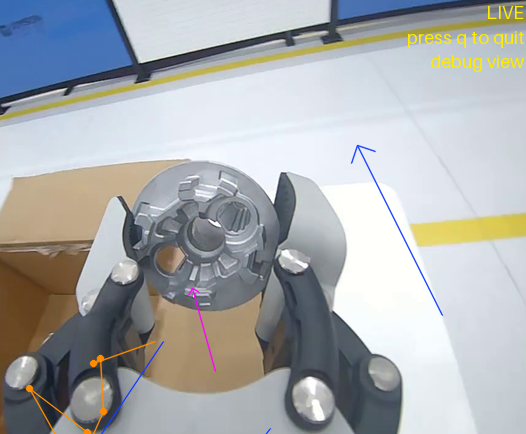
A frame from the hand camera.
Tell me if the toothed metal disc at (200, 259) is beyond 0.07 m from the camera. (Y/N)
Y
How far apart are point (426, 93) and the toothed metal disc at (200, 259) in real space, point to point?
1.927 m
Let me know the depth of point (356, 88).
1.780 m
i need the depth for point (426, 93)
1.672 m
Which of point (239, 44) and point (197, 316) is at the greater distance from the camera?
point (239, 44)
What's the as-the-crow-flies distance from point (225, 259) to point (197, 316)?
0.362 m
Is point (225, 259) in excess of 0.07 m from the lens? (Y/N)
Y
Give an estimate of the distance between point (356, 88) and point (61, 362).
1.970 m
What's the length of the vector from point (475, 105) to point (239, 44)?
1.595 m
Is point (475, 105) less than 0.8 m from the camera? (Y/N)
N
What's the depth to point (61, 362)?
0.071 m
